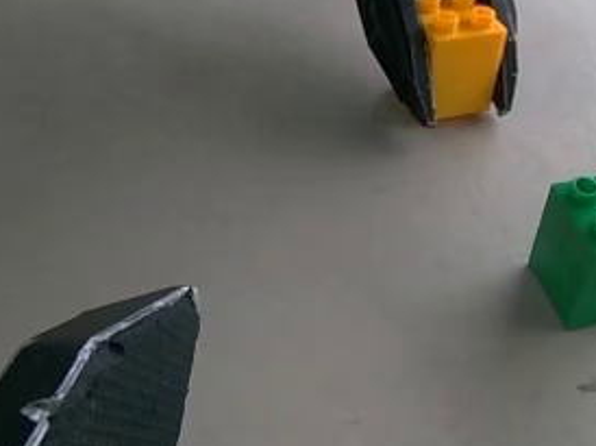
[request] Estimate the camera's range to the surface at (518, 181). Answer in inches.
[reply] 12.1
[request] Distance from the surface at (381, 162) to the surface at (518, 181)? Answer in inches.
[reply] 2.0
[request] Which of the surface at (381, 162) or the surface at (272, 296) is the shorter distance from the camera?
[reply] surface at (272, 296)
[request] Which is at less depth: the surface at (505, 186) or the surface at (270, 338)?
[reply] surface at (270, 338)
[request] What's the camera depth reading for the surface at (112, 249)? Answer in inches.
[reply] 11.0
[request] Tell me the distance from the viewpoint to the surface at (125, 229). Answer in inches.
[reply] 11.3
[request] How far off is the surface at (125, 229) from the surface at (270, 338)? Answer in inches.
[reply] 2.6
